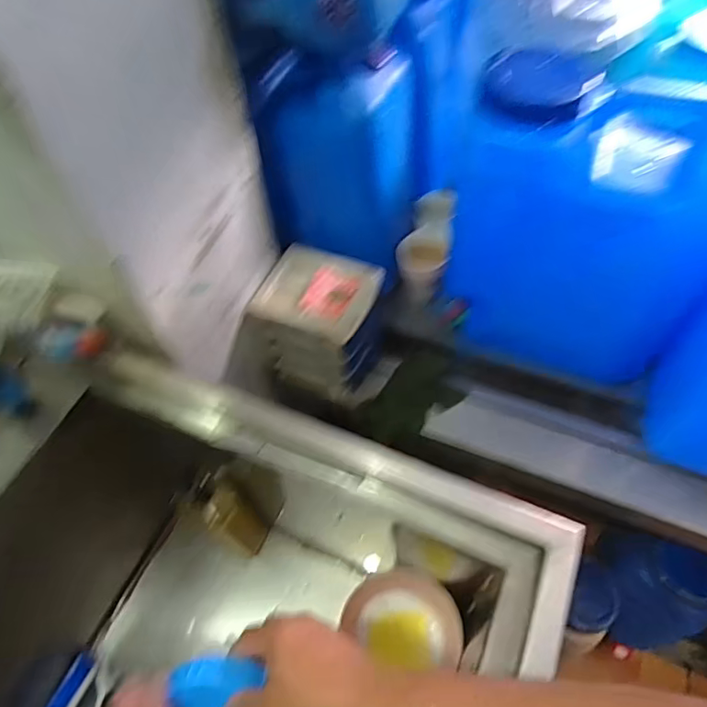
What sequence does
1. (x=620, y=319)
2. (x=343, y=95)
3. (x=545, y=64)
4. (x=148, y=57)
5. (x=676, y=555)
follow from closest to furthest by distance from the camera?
(x=148, y=57) < (x=545, y=64) < (x=343, y=95) < (x=620, y=319) < (x=676, y=555)

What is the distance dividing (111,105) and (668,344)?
29.99 inches

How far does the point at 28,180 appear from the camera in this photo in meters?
0.401

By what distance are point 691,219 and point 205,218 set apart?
21.89 inches

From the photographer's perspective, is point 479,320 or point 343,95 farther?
point 479,320

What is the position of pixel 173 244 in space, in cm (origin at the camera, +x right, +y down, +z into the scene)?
(-20.4, -12.3, 57.8)

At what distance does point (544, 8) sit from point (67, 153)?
692mm

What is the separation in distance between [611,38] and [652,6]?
78 millimetres

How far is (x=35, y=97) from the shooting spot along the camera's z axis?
39.8cm

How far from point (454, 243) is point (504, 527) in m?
0.418

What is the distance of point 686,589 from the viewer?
34.30 inches

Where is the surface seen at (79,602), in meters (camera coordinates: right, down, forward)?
(-0.425, 0.386, 0.794)

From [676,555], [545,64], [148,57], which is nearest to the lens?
[148,57]

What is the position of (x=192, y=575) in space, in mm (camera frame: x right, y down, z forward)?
(-277, 382, 883)

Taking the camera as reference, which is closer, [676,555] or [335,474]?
[335,474]

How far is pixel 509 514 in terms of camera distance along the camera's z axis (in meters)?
0.485

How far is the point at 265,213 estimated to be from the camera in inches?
28.79

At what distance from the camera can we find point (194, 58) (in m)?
0.528

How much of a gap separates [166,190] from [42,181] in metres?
0.155

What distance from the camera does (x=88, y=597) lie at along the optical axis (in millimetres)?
811

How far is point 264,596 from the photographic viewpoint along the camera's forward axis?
2.661 feet

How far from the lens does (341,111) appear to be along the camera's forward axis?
69.2 cm

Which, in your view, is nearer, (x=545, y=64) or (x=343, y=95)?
(x=545, y=64)
